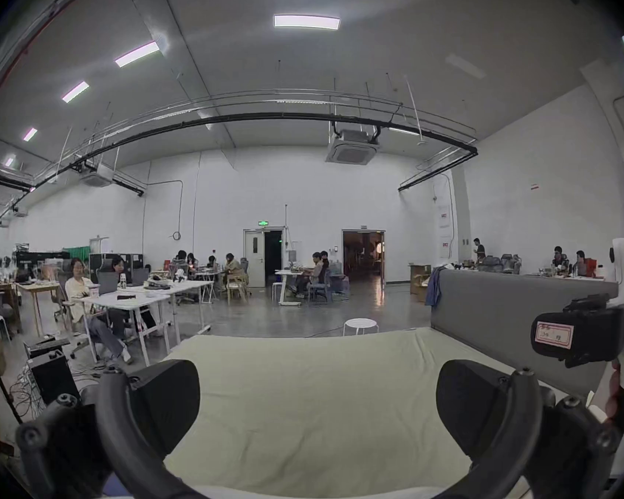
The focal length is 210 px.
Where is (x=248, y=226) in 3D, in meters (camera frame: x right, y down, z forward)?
(-2.238, -0.821, 7.172)

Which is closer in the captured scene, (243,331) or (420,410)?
(420,410)

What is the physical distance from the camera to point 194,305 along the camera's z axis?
435.3 cm

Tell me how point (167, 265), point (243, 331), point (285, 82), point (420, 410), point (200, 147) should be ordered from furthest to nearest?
1. point (200, 147)
2. point (167, 265)
3. point (285, 82)
4. point (243, 331)
5. point (420, 410)

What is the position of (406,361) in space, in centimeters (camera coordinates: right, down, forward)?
(55.1, 64.9, 103.0)

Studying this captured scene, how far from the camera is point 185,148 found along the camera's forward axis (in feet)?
21.83

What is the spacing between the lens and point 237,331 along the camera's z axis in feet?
9.55

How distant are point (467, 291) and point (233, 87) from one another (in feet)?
19.55

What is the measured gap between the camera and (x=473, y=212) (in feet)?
20.61

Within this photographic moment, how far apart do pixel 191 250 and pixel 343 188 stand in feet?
19.91

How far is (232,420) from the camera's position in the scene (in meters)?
0.58

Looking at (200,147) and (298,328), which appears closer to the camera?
(298,328)

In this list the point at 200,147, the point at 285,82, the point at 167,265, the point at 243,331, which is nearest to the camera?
the point at 243,331

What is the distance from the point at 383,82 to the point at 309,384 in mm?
5900

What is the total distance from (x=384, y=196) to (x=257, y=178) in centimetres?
479.2

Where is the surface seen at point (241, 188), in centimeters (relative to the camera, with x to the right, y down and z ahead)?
(-255.5, -223.5, 720.8)

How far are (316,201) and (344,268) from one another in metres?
2.69

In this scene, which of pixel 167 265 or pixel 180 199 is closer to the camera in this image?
pixel 167 265

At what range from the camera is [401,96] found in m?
4.30

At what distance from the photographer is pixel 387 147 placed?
715.1 cm

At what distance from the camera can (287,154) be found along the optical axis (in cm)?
739.3

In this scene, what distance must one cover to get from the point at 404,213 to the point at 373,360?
7.61m

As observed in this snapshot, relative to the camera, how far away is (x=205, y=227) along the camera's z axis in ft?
23.04
